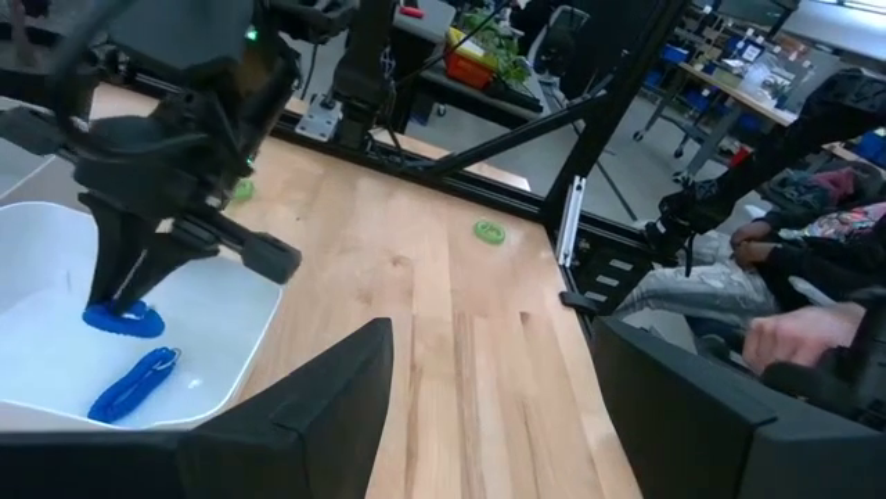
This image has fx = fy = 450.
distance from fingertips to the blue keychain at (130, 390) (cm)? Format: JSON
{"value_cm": 30.9}

